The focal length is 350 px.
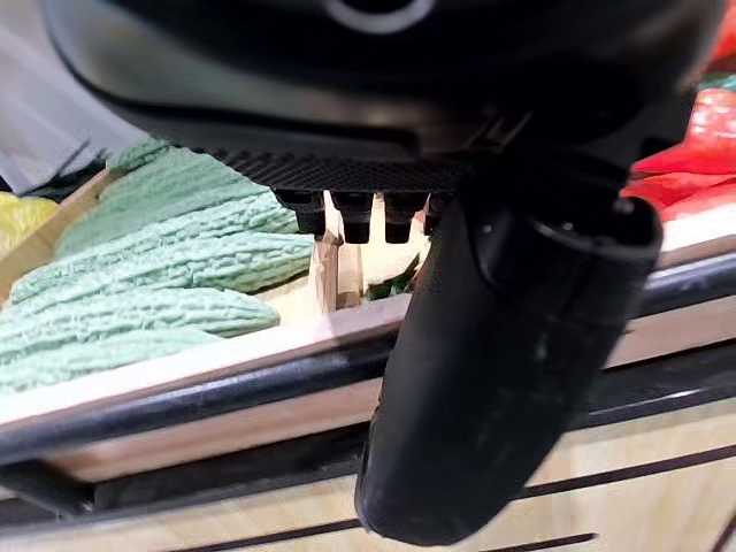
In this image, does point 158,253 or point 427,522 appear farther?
point 158,253

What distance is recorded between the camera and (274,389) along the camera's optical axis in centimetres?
14.7

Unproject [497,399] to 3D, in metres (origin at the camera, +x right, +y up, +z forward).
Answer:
(0.020, -0.020, 0.062)

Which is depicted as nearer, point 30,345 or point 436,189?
point 436,189

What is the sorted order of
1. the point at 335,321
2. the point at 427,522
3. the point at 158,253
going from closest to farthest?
the point at 427,522 → the point at 335,321 → the point at 158,253

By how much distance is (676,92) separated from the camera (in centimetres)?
4.6

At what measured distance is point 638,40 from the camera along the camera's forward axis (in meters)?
0.039

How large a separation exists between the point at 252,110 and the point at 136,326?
22.1 cm

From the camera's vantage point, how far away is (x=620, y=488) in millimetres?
248

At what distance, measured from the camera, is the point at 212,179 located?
14.73 inches

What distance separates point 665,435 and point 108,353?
1.090 ft

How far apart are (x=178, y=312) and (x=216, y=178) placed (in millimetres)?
211

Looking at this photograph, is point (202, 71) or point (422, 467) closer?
point (202, 71)

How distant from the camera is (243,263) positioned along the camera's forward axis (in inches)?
9.80

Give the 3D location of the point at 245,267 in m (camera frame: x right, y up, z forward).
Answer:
(-0.099, 0.015, 0.249)

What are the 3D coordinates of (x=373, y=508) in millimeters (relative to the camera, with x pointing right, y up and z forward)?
(-3, -60, 96)

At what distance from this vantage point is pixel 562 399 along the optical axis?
2.40 inches

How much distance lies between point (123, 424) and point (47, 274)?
0.771 feet

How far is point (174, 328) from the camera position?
0.686 feet

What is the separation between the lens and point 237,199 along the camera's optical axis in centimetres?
32.4

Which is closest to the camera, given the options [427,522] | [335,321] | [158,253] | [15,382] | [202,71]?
[202,71]

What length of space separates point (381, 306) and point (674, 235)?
11.1 cm

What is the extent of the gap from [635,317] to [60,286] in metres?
0.393
